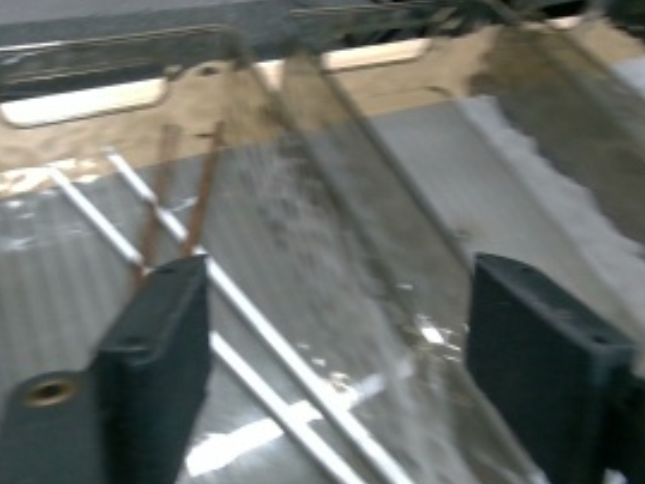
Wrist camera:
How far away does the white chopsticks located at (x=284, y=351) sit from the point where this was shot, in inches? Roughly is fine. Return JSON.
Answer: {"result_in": 10}
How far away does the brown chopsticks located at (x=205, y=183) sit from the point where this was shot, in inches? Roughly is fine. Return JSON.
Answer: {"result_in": 12}
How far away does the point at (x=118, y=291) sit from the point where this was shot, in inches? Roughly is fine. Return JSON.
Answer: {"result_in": 10}
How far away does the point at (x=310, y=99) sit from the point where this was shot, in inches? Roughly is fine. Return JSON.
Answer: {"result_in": 11}
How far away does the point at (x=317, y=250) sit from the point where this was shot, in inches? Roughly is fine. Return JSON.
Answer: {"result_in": 10}
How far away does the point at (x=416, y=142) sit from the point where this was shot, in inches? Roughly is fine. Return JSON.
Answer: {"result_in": 14}
